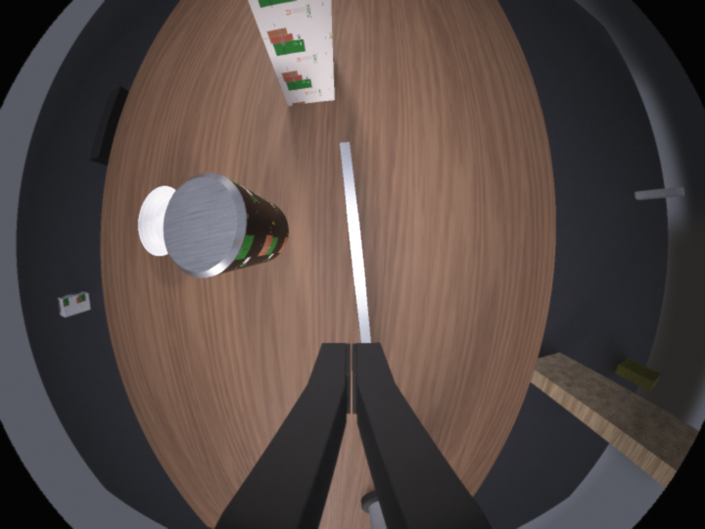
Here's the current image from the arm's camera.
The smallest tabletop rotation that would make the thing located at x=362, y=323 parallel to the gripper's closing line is 84 deg.
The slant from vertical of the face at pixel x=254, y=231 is 0 deg.
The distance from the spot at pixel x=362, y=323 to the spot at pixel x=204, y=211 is 17.3 cm.
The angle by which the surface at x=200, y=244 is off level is 0 deg.
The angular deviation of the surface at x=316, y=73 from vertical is 0 deg.
